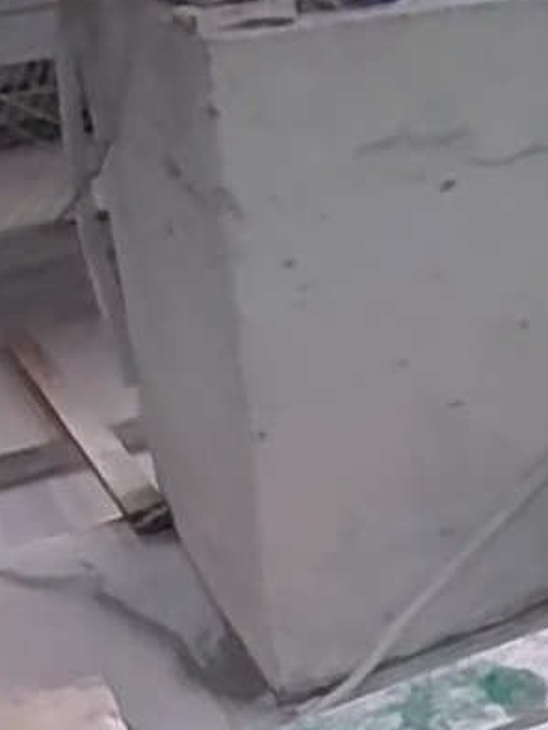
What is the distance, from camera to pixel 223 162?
4.465 feet

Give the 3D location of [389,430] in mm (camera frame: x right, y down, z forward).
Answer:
(150, 85, 1599)

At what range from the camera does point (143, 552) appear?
79.95 inches

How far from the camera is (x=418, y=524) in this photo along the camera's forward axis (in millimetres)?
1659

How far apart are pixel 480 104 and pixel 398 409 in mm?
399

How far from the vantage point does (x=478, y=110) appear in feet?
4.709

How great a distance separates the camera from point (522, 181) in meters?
1.508

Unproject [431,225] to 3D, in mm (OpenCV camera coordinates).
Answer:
(191, -167, 1488)

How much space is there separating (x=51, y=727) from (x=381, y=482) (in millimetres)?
849

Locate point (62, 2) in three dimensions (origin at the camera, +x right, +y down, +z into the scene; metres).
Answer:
(-0.287, -0.498, 1.779)

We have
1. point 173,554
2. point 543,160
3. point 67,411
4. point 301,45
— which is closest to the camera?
point 301,45

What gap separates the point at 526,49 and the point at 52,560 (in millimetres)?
1146

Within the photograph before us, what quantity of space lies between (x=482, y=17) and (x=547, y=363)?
0.472m

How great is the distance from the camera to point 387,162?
141.3 centimetres

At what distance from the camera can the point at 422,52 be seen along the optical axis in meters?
1.377

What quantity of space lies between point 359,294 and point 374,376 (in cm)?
12.1

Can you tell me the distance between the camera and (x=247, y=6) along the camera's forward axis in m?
1.395

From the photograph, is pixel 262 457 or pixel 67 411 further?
pixel 67 411

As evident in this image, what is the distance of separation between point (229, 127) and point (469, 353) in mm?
452

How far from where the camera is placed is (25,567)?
2.070 metres

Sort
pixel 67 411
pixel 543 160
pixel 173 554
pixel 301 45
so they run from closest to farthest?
pixel 301 45 < pixel 543 160 < pixel 173 554 < pixel 67 411

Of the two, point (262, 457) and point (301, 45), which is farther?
point (262, 457)

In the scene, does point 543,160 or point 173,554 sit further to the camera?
point 173,554
